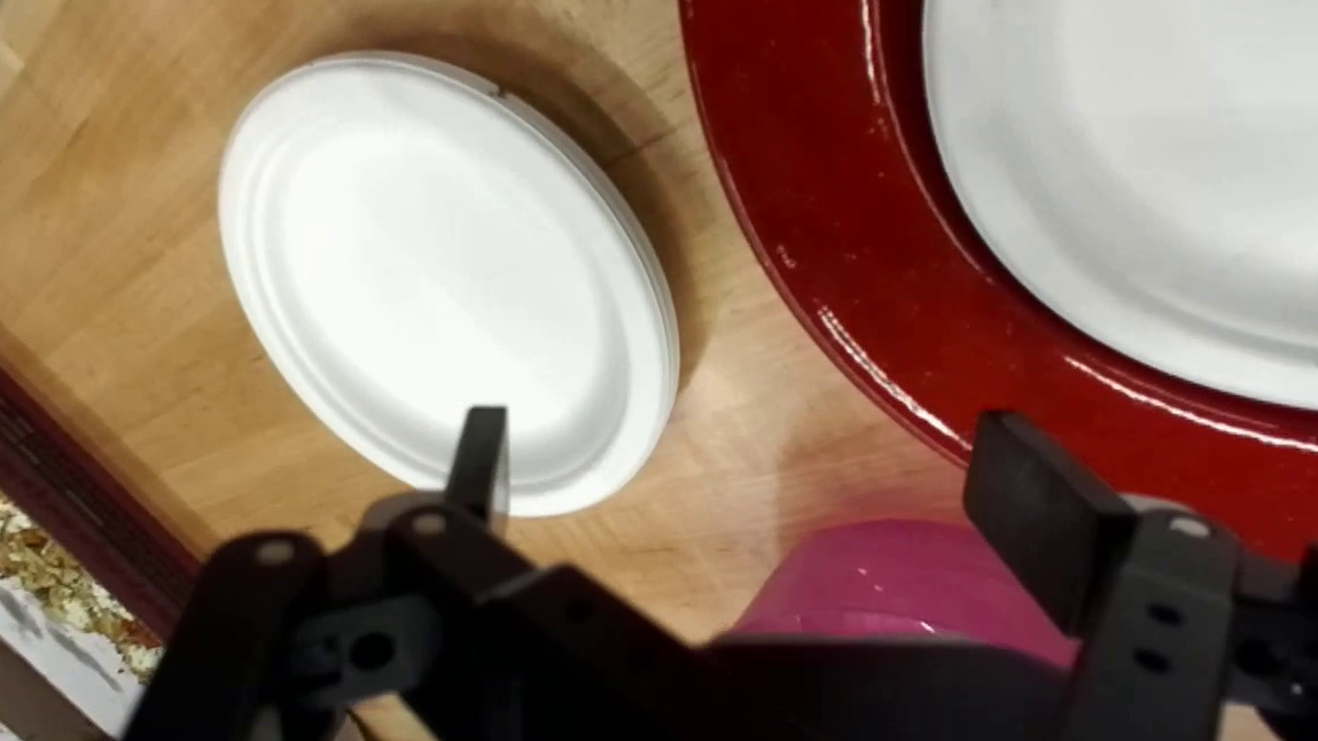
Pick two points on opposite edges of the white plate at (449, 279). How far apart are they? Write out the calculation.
True span ≈ 14.6 cm
Opposite edges: (260, 94), (637, 471)
Apparent span = sqrt((637 - 260)^2 + (471 - 94)^2) = 533 px
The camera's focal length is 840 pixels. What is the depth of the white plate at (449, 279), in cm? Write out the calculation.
Distance = focal length * true span / apparent span = 840 * 14.6 / 533 = 23.0 cm
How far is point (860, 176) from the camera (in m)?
0.170
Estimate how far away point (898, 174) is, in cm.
16.8
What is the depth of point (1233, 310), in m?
0.157
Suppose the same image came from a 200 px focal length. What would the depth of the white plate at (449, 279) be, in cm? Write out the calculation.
Distance = focal length * true span / apparent span = 200 * 14.6 / 533 = 5.5 cm
